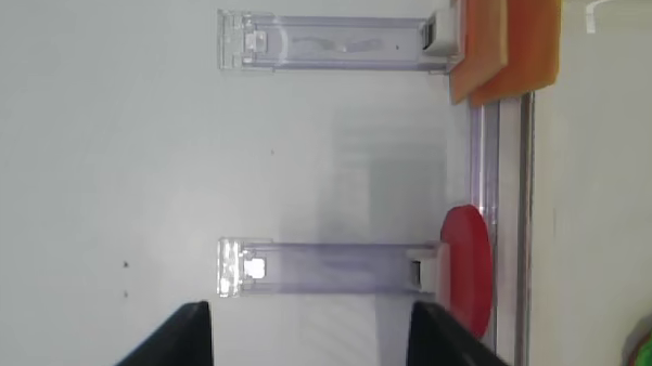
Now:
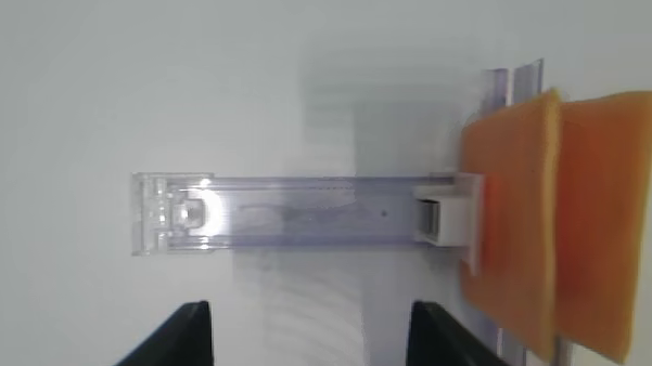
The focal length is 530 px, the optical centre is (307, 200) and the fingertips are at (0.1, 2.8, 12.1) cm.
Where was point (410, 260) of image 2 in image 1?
[416, 84]
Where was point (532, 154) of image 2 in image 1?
out of view
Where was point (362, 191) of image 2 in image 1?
[382, 30]
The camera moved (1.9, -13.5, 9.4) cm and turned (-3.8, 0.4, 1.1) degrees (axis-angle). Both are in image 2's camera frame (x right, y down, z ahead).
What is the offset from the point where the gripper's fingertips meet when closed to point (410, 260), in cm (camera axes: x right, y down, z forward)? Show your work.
Match in image 1: (416, 84)
Lens distortion: small
Without the rotation = (416, 84) rotated by (3.8, -0.4, -1.1) degrees = (411, 45)
Parallax in y = 45 - 260 = -215 px
Pixels from centre = 45 - 200 = -155 px
Depth = (focal length * move down - pixels from centre * move ahead) / parallax = (530 * (-13.5) - (-155) * 9.4) / (-215) = (-7155 - (-1457)) / (-215) = -5698 / (-215) = 26.5 cm
Right of the camera = (x - centre x) * depth / focal length = (410 - 307) * 26.5 / 530 = 5.2 cm
Down from the camera = (y - centre y) * depth / focal length = (260 - 200) * 26.5 / 530 = 3.0 cm
From the fingertips = (right, down, depth) - fingertips = (5.2, 3.0, 26.5) - (0.1, 2.8, 12.1) = (5.1, 0.2, 14.4) cm
Is that point where the fingertips would close? no
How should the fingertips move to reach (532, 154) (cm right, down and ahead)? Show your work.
Match in image 1: out of view, so can't triangulate
Depth by eye ~ 17.1 cm
Right of the camera = (x - centre x) * depth / focal length = (532 - 307) * 17.1 / 530 = 7.3 cm
Down from the camera = (y - centre y) * depth / focal length = (154 - 200) * 17.1 / 530 = -1.5 cm
From the fingertips = (right, down, depth) - fingertips = (7.3, -1.5, 17.1) - (0.1, 2.8, 12.1) = (7.2, -4.3, 5.0) cm
Is that point where the fingertips would close? no
